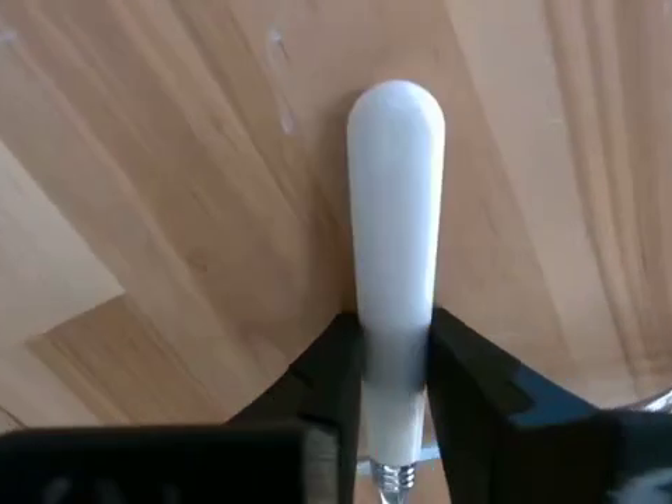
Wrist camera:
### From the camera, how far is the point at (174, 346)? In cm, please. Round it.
11

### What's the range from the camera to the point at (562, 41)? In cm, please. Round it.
8

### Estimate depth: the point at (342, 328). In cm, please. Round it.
9

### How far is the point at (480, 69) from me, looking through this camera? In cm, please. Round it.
8

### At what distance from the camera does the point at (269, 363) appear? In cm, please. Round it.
11

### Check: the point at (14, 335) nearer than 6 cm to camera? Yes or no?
no

